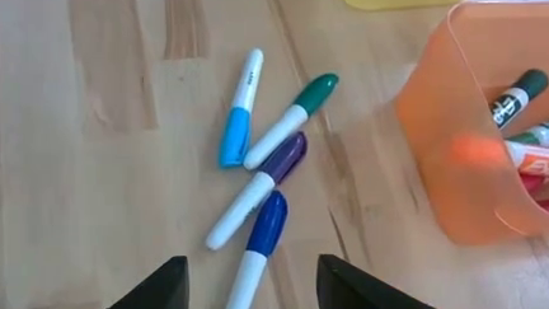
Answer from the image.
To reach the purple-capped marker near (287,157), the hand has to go right.
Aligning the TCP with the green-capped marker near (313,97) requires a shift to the right.
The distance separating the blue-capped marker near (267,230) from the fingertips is 10.9 centimetres.
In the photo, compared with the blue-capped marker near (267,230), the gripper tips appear lower.
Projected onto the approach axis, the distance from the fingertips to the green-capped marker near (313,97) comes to 16.7 centimetres.
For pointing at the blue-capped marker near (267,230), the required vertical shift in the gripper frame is down.
